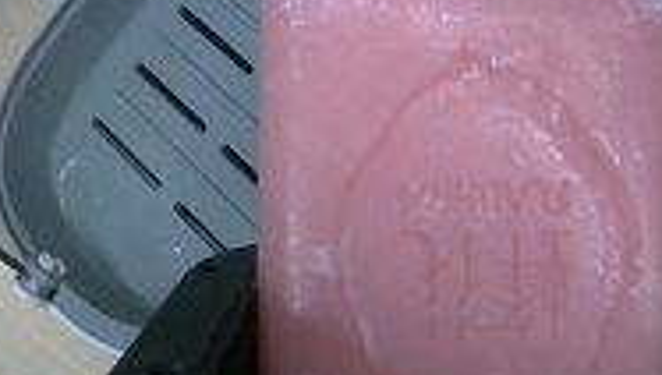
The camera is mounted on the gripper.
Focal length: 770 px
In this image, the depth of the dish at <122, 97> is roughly 0.19 metres.
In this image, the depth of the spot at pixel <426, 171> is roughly 0.08 metres.
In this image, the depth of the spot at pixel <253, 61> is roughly 0.18 metres.
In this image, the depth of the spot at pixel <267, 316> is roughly 0.09 metres.
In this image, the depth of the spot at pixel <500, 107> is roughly 0.08 metres.
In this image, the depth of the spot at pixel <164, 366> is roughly 0.07 metres.
